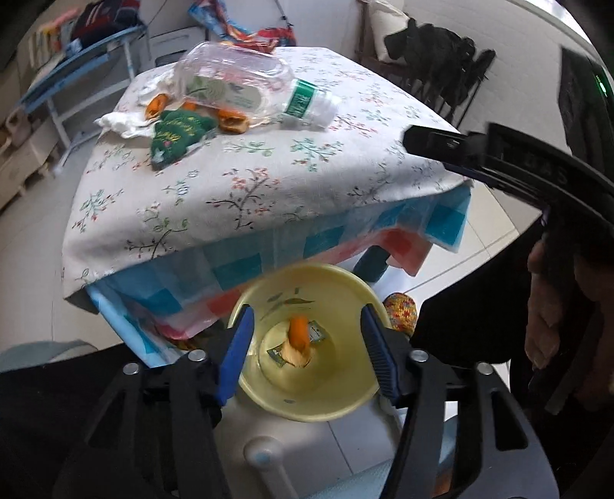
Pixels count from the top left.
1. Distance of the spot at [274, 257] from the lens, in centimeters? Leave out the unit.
26.9
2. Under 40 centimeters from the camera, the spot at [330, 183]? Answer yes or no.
Yes
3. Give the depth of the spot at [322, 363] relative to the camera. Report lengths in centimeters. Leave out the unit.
46.2
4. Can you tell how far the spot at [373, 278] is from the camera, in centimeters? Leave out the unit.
58.5
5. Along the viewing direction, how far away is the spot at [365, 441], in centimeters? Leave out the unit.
38.8
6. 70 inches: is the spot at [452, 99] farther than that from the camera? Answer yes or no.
No
